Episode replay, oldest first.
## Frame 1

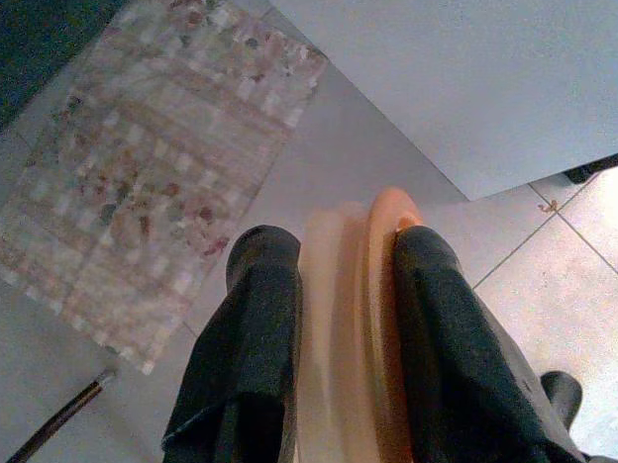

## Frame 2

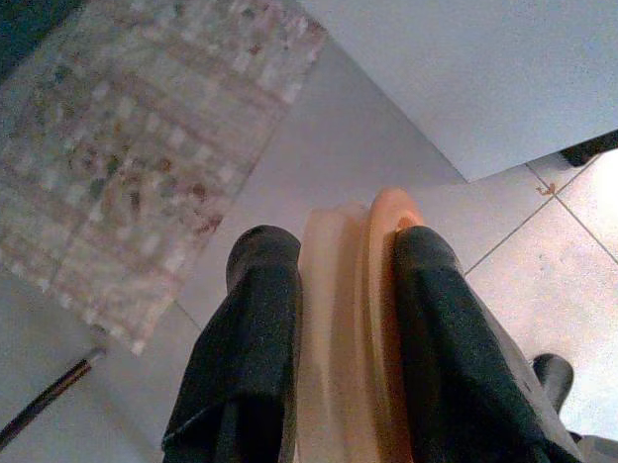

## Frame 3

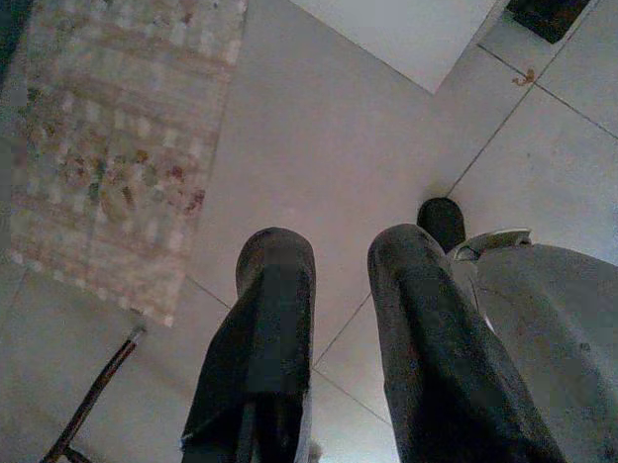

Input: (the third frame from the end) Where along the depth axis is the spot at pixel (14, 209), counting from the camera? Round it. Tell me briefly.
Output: That's 29 inches.
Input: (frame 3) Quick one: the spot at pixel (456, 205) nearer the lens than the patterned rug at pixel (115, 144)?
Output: yes
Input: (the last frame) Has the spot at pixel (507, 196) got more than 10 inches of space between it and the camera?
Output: yes
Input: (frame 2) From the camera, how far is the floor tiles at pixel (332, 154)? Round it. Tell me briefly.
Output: 26 inches or so.
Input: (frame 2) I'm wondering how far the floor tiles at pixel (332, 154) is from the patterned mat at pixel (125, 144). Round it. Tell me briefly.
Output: roughly 14 inches
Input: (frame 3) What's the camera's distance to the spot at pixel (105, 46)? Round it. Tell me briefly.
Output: That's 28 inches.
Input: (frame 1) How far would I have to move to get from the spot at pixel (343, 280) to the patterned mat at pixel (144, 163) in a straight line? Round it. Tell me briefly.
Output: It comes to 28 inches.
